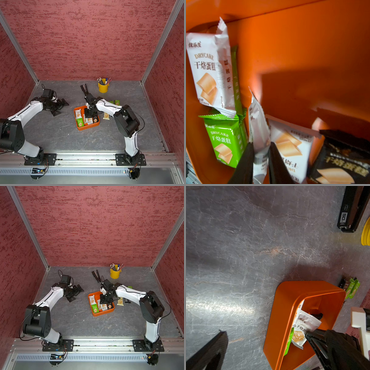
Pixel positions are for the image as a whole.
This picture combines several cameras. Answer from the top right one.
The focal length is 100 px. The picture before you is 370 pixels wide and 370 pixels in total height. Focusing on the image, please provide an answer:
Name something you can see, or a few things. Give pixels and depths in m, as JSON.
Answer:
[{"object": "flat white packet", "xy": [207, 68], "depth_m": 0.091}, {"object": "black-wrapped packet", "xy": [345, 159], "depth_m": 0.101}, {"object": "bright green packet", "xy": [222, 143], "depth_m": 0.125}]

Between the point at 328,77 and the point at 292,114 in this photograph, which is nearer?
the point at 328,77

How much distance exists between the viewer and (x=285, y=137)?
10.8 centimetres

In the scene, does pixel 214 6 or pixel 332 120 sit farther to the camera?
pixel 332 120

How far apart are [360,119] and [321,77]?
48 mm

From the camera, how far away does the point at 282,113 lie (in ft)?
0.408

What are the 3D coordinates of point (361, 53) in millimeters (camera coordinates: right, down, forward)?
(61, -27, 90)

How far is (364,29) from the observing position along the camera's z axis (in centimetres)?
8.5

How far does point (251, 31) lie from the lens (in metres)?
0.101

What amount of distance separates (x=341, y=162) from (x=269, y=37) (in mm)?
125

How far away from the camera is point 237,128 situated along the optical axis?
12.0cm

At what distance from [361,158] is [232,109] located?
0.396 feet

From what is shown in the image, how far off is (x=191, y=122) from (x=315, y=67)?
14.5 cm

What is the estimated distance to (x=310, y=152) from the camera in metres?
0.109

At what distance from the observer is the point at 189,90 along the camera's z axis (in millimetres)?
102

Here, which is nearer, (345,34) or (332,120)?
(345,34)

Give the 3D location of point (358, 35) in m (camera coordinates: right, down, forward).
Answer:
(0.057, -0.039, 0.086)

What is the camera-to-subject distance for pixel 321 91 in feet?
0.347
